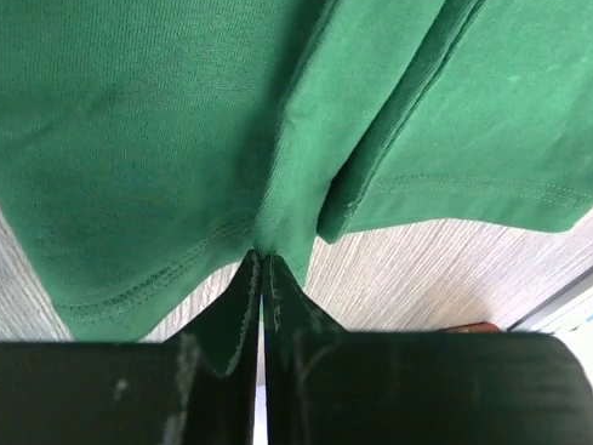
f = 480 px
[request] Of the spot at pixel (264,100) and the spot at pixel (161,307), which one is farther from the camera?
[reply] The spot at pixel (161,307).
[request] Does the spot at pixel (592,378) appear closer to the camera than the spot at pixel (28,227) in this picture? Answer yes or no.
[reply] No.
[request] distance camera the spot at pixel (41,216)
A rough figure will do.
[reply] I'd estimate 12 cm.
[request] Which is at a greater distance from the camera, the spot at pixel (512,166) or the spot at pixel (167,131)?
[reply] The spot at pixel (512,166) is farther.
[request] how far the spot at pixel (512,166) from the spot at pixel (592,378)
A rough figure will do.
[reply] About 40 cm.
